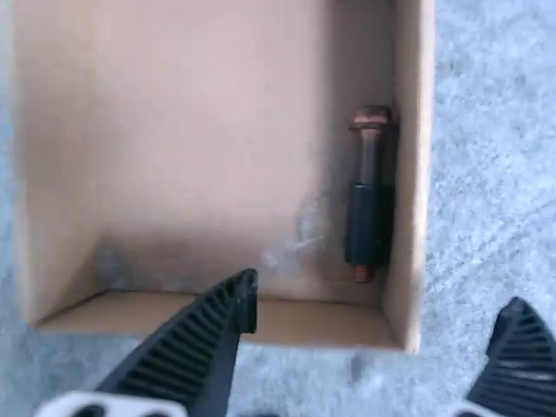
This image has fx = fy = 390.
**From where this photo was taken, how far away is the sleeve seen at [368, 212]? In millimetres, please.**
approximately 168 millimetres

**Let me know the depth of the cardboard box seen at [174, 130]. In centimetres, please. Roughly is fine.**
approximately 19 centimetres

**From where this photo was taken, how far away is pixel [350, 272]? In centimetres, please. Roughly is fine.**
approximately 18 centimetres

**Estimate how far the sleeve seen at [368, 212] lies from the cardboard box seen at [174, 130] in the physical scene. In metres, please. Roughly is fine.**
approximately 0.10 metres

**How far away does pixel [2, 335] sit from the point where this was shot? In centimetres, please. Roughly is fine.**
approximately 23 centimetres

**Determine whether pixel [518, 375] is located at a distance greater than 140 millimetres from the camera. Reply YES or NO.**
NO

